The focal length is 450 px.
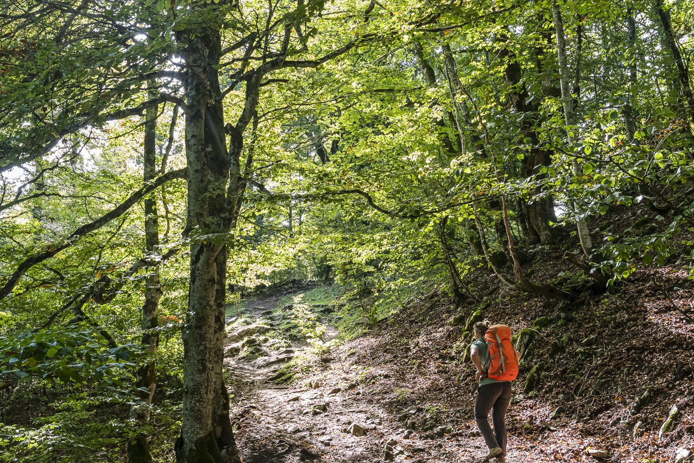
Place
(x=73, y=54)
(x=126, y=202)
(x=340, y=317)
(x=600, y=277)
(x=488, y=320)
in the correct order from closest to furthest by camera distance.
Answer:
(x=73, y=54) < (x=126, y=202) < (x=600, y=277) < (x=488, y=320) < (x=340, y=317)

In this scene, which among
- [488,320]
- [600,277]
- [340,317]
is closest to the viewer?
[600,277]

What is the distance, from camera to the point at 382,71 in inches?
407

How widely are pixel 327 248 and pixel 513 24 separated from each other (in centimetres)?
703

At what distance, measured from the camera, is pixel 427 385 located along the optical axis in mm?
9055

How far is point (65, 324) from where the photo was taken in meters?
5.87

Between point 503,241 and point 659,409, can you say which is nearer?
point 659,409

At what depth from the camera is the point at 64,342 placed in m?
3.47

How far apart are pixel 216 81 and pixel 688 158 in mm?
5414

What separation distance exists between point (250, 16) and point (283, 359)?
33.7 ft

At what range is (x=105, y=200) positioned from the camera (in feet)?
27.2

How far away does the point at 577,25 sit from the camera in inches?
323

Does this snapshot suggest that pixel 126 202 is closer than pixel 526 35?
Yes

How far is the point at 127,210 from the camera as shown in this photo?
26.0 ft

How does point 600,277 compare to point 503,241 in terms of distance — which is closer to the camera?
point 600,277

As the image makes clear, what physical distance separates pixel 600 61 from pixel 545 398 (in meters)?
8.15

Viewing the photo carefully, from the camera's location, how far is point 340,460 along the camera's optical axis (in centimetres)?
654

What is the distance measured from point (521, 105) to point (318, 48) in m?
5.09

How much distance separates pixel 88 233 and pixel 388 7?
6134 millimetres

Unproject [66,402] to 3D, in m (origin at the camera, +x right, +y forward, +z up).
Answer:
(-4.19, 6.42, -2.55)

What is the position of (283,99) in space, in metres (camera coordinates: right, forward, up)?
(-1.38, 9.50, 2.81)

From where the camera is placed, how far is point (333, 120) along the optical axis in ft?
38.6

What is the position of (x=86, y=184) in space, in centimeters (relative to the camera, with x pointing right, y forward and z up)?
(-504, 834, 92)
